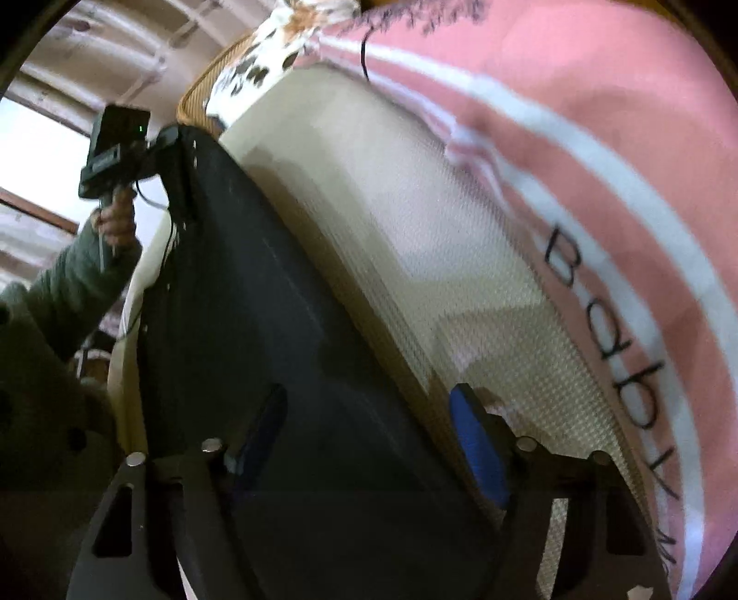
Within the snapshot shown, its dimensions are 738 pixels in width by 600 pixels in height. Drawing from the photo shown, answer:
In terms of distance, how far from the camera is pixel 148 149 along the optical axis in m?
0.215

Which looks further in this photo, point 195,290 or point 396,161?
point 195,290

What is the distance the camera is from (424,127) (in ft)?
0.492

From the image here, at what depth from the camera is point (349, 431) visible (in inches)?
4.83

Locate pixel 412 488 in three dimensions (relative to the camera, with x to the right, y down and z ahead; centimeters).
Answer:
(1.9, 7.3, 10.0)

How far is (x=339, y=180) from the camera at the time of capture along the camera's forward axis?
0.177 meters

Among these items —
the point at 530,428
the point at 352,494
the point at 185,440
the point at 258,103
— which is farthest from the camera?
the point at 258,103

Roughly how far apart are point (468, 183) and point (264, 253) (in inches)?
5.25

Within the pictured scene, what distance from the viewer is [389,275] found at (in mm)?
136

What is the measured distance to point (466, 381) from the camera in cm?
10.4

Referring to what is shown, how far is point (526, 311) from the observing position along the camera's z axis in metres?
0.097

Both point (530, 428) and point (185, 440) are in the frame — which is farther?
point (185, 440)

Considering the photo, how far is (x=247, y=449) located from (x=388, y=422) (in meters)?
0.061

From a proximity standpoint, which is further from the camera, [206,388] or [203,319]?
[203,319]

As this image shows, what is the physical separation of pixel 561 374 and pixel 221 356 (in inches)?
8.45

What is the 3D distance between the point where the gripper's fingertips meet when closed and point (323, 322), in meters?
0.041

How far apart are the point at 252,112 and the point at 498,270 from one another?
492 millimetres

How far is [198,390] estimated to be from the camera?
0.207m

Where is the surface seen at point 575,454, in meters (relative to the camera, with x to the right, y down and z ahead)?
(0.076, 0.052, 0.072)

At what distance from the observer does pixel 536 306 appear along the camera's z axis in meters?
0.096

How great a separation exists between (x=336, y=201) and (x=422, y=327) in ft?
0.335

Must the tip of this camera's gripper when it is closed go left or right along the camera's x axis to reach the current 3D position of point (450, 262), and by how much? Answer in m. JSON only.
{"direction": "right", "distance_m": 0.036}

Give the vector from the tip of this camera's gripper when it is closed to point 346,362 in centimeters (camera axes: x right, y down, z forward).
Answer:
(-1.0, -1.2, 0.2)

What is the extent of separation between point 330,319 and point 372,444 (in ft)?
0.211

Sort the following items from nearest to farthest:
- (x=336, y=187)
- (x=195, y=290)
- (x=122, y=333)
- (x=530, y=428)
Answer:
(x=530, y=428) < (x=336, y=187) < (x=195, y=290) < (x=122, y=333)

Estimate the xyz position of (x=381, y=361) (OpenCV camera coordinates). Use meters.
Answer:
(0.007, 0.023, 0.127)

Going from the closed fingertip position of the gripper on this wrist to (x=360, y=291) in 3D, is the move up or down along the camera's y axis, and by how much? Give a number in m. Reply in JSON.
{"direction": "up", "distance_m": 0.046}
